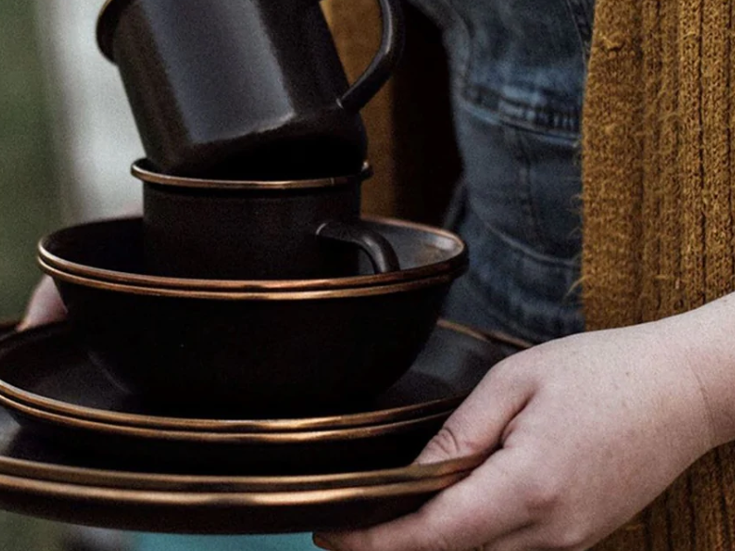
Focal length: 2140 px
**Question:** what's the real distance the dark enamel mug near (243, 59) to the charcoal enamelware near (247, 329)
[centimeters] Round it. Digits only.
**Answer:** 10

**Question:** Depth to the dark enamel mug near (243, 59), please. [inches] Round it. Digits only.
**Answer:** 32

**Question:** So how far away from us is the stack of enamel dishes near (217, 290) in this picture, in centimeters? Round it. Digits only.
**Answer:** 77

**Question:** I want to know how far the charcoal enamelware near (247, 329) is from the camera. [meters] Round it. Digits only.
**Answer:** 0.78

